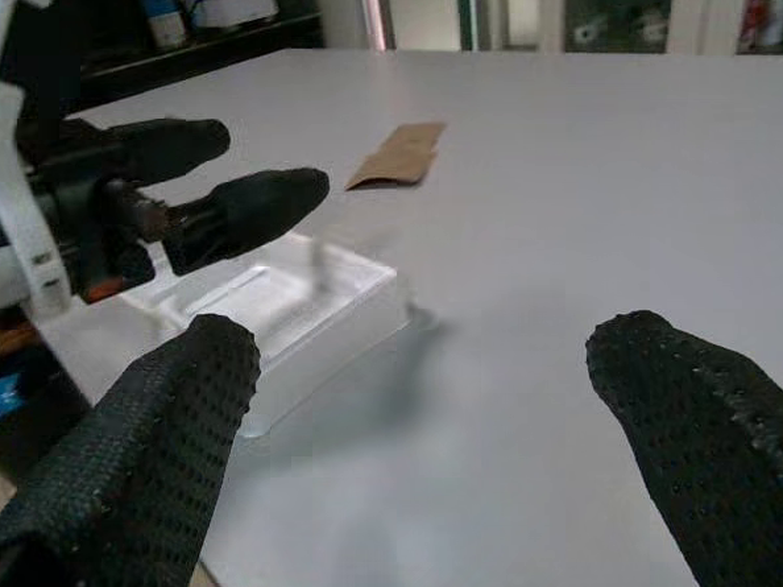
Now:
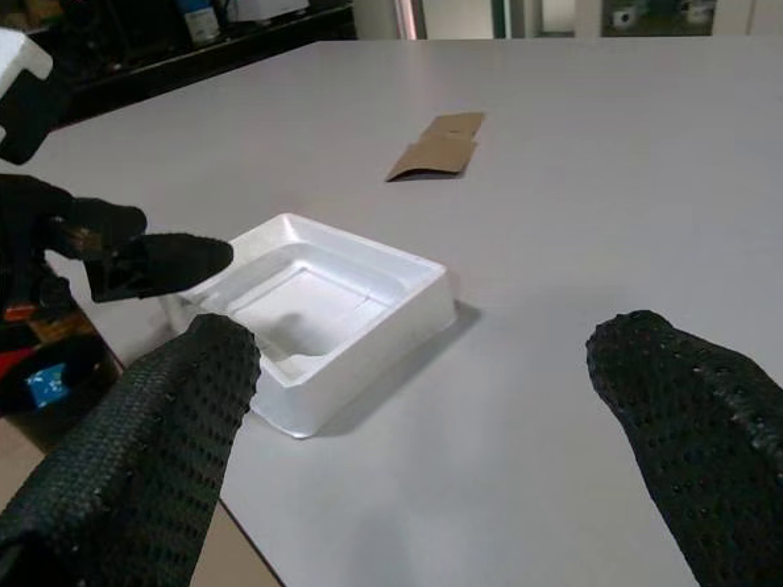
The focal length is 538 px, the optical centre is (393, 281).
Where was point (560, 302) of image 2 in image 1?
[509, 305]
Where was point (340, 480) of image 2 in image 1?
[290, 478]
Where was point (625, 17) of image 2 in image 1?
[585, 33]
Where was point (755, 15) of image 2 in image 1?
[705, 36]
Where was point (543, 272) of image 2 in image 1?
[494, 276]
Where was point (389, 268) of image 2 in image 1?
[345, 272]
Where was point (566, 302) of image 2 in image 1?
[514, 305]
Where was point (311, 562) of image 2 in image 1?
[258, 558]
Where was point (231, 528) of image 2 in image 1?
hidden
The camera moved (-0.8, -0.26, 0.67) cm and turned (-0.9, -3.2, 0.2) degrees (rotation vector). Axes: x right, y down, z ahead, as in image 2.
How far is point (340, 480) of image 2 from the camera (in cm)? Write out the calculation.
In image 1: (290, 478)
Lens distortion: small
Without the rotation = (290, 478) rotated by (0.9, 3.2, -0.2) degrees = (322, 467)
Disparity in x = 322 − 340 = -18 px
Pixels from centre = 322 − 393 = -71 px
Depth = (focal length × move right − pixels from centre × move ahead) / disparity = (538 × (-0.8) − (-71) × 0.67) / (-18) = (-430.4 − (-47.57)) / (-18) = -382.83 / (-18) = 21.3 cm
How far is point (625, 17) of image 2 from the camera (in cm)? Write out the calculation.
In image 1: (585, 33)
Lens distortion: small
Without the rotation = (585, 33) rotated by (0.9, 3.2, -0.2) degrees = (620, 16)
Disparity in x = 620 − 625 = -5 px, too small to triangulate
Depth ≈ 115.1 cm
